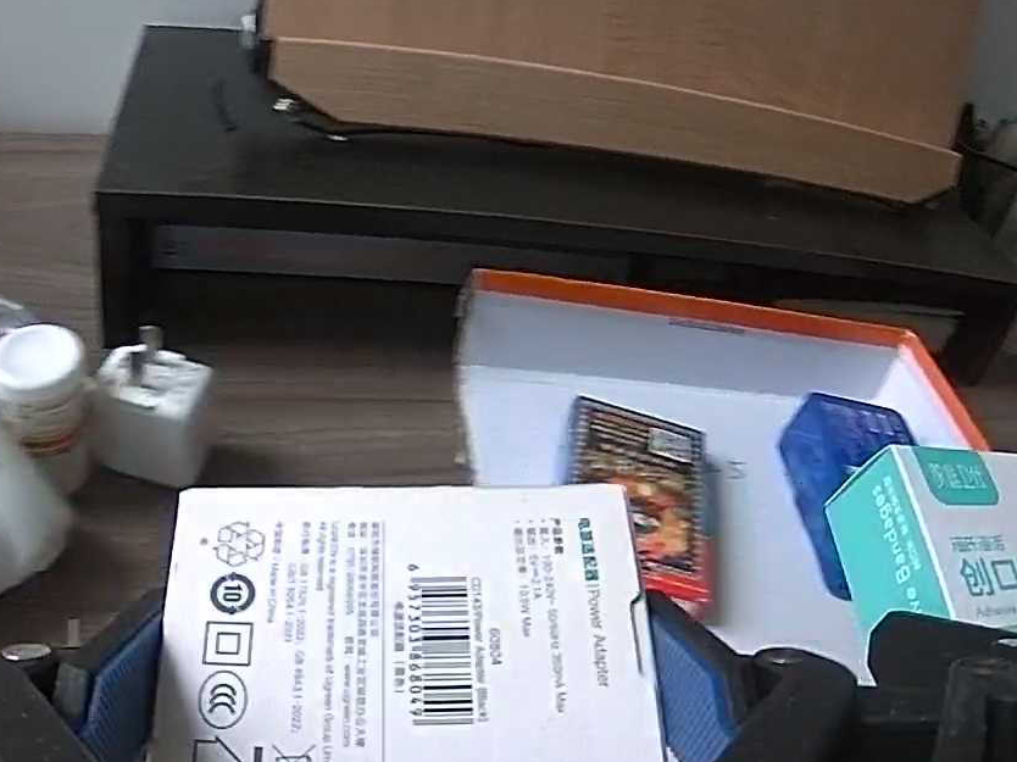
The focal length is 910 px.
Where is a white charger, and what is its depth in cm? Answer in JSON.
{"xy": [157, 410], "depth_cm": 29.4}
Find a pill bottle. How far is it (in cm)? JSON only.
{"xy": [35, 398], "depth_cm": 27.2}
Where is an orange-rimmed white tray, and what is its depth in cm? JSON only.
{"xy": [670, 312], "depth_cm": 38.7}
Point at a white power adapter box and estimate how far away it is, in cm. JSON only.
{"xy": [407, 654], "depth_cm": 12.7}
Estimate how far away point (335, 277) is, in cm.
43.4
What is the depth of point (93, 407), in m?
0.297
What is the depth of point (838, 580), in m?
0.323
